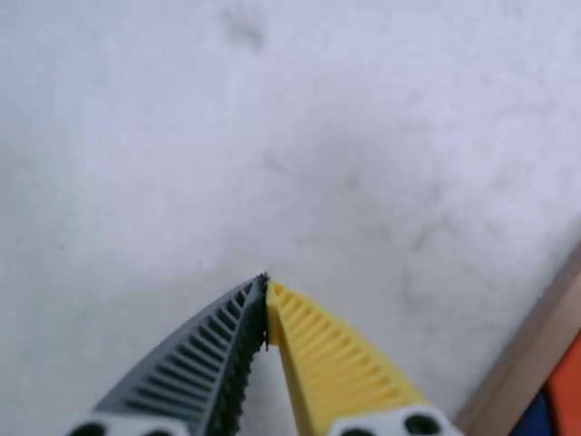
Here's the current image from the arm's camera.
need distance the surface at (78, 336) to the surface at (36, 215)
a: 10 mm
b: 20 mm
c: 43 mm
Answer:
c
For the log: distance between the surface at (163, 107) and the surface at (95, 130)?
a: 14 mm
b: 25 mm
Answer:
b
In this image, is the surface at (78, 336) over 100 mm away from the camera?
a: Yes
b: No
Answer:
a
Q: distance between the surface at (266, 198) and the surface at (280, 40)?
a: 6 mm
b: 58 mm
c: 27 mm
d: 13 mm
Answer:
b
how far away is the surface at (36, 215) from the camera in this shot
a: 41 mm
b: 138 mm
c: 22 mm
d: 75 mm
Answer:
b
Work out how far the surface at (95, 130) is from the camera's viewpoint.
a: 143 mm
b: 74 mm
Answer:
a
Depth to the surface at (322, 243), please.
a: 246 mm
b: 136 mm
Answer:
b
